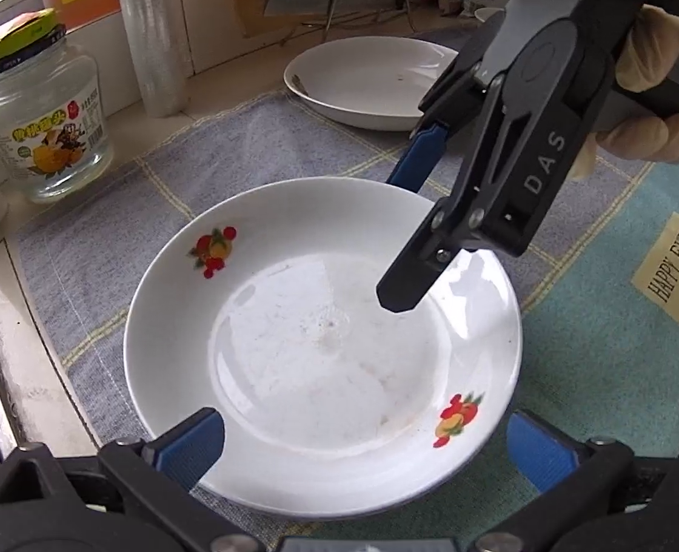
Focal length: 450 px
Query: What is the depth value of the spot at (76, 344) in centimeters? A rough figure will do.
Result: 23 centimeters
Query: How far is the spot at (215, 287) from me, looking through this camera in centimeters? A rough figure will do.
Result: 23 centimeters
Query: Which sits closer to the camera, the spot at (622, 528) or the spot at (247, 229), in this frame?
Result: the spot at (622, 528)
